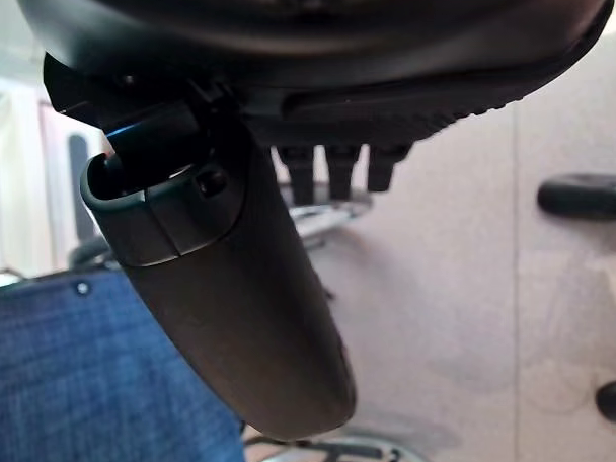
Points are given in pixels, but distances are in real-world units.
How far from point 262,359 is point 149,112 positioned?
0.193 feet

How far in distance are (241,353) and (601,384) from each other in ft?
2.356

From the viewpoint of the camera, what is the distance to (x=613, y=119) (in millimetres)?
512

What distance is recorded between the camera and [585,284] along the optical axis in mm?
532

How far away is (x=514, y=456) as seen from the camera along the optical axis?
568 millimetres

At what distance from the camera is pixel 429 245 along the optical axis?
657 millimetres

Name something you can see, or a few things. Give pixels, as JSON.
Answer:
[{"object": "backrest cloth", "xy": [82, 387]}]

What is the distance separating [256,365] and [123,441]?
0.973ft

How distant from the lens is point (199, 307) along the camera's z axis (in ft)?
0.216

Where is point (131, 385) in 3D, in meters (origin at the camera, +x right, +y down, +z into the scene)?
(-0.174, 0.152, 0.293)

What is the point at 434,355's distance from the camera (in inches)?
25.54

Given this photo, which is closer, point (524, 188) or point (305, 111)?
point (305, 111)

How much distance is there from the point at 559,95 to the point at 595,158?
125 millimetres

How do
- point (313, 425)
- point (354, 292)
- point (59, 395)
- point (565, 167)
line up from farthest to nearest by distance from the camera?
point (354, 292), point (565, 167), point (59, 395), point (313, 425)

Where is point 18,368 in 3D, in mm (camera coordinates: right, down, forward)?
(-236, 112, 240)

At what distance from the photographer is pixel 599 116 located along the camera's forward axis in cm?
52.3

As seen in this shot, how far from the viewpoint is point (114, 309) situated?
0.310 m

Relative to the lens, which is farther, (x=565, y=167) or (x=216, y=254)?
(x=565, y=167)
